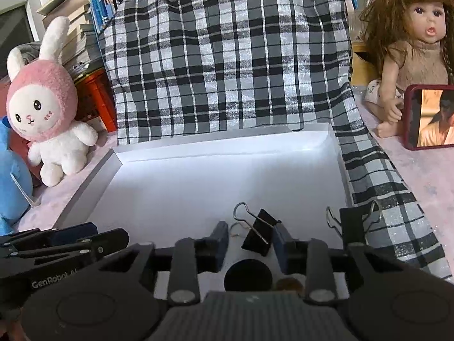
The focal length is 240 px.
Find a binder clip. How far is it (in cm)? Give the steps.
Position in the image: (258, 240)
Opposite edges: (245, 249), (257, 215)
Span in the image = √((257 - 245)² + (249 - 215)²) = 36 px
Real span ≈ 2.9 cm
Depth = focal length × real span / span in the image = 240 × 2.9 / 36 = 19.3 cm
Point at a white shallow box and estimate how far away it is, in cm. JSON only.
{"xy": [168, 190], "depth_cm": 26.0}
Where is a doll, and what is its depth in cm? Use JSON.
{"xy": [413, 35], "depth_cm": 22.6}
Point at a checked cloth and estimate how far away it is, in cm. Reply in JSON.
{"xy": [210, 48], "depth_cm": 32.4}
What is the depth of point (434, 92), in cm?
20.6
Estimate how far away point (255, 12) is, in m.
0.293
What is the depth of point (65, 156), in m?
0.347
